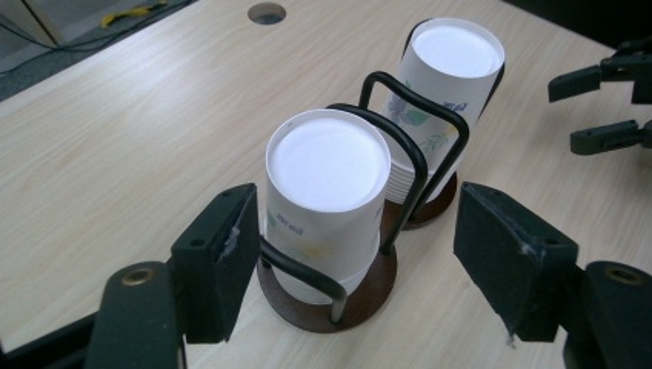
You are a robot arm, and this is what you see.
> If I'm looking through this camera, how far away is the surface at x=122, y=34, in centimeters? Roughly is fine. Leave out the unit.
134
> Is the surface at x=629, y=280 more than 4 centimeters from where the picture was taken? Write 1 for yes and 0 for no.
1
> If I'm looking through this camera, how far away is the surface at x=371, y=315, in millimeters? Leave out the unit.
237
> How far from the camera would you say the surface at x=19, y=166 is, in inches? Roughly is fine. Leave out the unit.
12
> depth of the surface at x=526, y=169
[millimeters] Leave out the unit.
321
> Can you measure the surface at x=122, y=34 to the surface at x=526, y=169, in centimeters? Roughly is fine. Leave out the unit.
156
